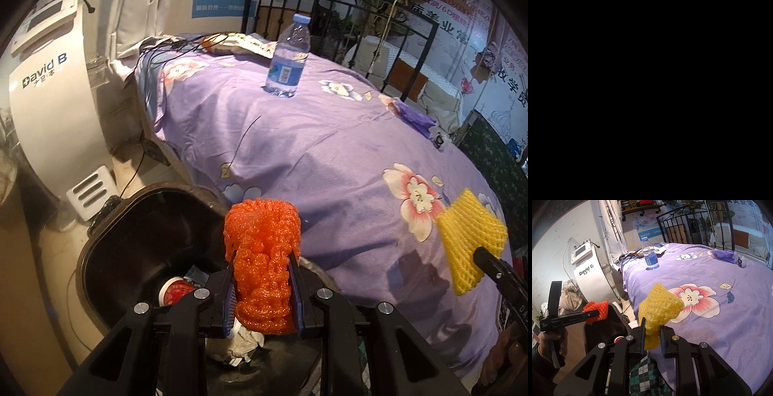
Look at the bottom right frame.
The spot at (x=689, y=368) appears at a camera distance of 1.6 inches.
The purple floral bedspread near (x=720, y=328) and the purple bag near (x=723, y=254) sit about 15.5 inches from each other.
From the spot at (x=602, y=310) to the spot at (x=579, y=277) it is 36.4 inches.
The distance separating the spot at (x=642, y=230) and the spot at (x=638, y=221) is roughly 7.8 inches.
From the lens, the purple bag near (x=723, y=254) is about 12.8 inches away.
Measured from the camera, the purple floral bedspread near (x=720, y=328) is 5.5 inches away.
